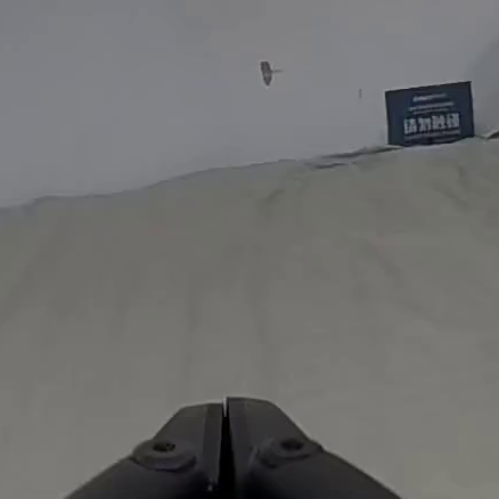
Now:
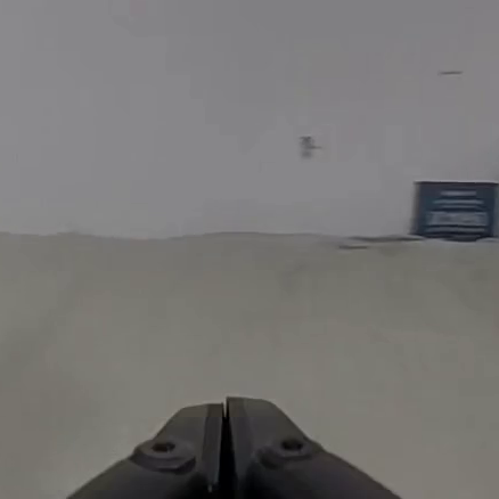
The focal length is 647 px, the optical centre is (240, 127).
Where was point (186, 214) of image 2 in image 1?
[153, 164]
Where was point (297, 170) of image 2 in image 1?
[259, 100]
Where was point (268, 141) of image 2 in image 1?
[224, 75]
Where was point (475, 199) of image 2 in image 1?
[447, 101]
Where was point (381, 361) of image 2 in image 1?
[372, 274]
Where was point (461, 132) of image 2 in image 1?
[421, 36]
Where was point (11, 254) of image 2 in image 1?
out of view
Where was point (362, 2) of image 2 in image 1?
out of view
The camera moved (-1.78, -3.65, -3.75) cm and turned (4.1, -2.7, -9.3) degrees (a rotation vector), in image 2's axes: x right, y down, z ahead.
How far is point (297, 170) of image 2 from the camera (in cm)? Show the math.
In image 1: (259, 100)
Lens distortion: small
Corrected for the turn = (259, 100) rotated by (-4.1, 2.7, 9.3) degrees = (290, 152)
Shift in y = 152 − 170 = -18 px
Pixels from centre = 152 − 127 = 25 px
Depth = (focal length × move down − pixels from centre × move ahead) ÷ shift = (647 × (-3.65) − 25 × (-3.75)) ÷ (-18) = (-2361.55 − (-93.75)) ÷ (-18) = -2267.8 ÷ (-18) = 126.0 cm
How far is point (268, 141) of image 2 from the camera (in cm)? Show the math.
In image 1: (224, 75)
Lens distortion: small
Corrected for the turn = (224, 75) rotated by (-4.1, 2.7, 9.3) degrees = (259, 122)
Shift in y = 122 − 141 = -19 px
Pixels from centre = 122 − 127 = -5 px
Depth = (focal length × move down − pixels from centre × move ahead) ÷ shift = (647 × (-3.65) − (-5) × (-3.75)) ÷ (-19) = (-2361.55 − 18.75) ÷ (-19) = -2380.3 ÷ (-19) = 125.3 cm
